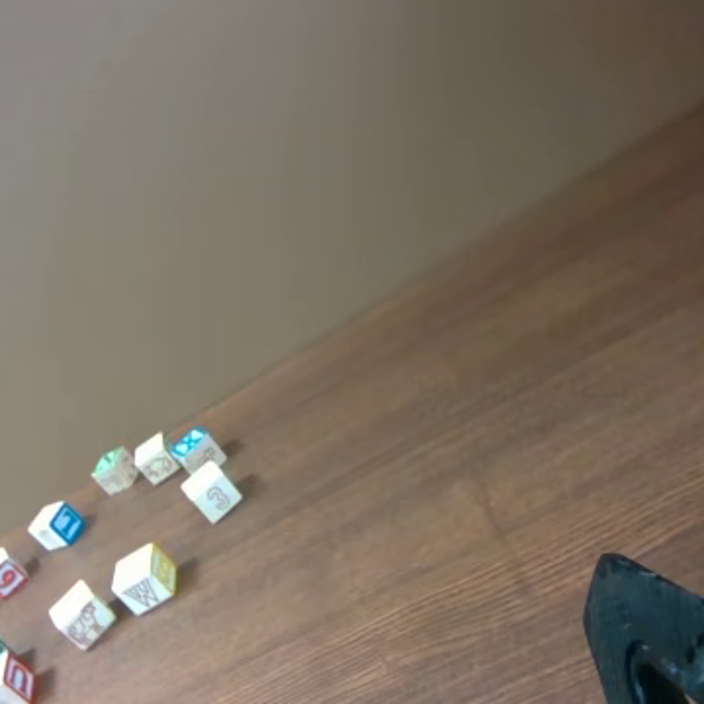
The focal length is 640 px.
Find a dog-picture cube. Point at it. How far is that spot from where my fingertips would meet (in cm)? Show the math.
Where the fingertips would meet: pixel (280, 583), depth ≈ 9.5 cm
Dog-picture cube: pixel (212, 489), depth ≈ 47.1 cm
Ahead = object depth - fingertip depth = 47.1 - 9.5 = 37.6 cm
Right of the fingertips ≈ -5.1 cm
Down from the fingertips ≈ 6.9 cm
Total distance = sqrt(ahead^2 + right^2 + down^2) = sqrt(37.6^2 + (-5.1)^2 + 6.9^2) = 38.6 cm
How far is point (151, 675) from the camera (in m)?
0.379
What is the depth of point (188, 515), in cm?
50.6
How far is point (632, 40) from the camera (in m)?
0.554
